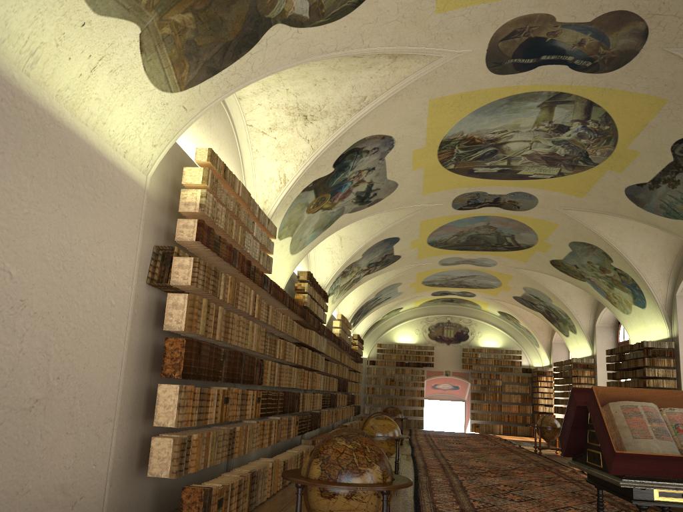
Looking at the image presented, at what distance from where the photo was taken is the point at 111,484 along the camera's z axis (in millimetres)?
6655

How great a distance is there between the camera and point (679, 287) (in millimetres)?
17676

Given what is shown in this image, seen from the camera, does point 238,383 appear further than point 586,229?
No

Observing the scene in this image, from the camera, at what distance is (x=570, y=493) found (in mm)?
12178

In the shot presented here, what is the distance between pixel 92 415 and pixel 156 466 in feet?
3.94

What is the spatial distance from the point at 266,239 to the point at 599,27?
20.9 ft

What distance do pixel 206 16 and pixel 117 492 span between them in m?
5.46

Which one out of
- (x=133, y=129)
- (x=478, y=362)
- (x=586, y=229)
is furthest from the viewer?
(x=478, y=362)

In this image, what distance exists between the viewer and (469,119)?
39.6 feet

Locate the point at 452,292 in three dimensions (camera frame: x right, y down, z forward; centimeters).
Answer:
(605, 133, 3219)

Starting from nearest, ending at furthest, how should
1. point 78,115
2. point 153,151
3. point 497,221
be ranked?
point 78,115
point 153,151
point 497,221

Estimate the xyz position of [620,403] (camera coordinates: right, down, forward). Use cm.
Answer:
(252, 122, 533)

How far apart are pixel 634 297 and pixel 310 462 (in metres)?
17.0

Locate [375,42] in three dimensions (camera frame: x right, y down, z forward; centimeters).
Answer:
(50, -333, 874)

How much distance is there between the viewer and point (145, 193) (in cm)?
704

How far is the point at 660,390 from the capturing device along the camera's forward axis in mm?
5458

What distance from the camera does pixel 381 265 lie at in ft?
73.5

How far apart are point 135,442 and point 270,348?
169 inches

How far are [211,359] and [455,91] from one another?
6.61 meters

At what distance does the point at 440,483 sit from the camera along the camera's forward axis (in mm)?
12568

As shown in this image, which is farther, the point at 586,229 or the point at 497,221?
the point at 497,221

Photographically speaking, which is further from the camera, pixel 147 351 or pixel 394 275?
pixel 394 275

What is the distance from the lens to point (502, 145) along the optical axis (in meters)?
13.5
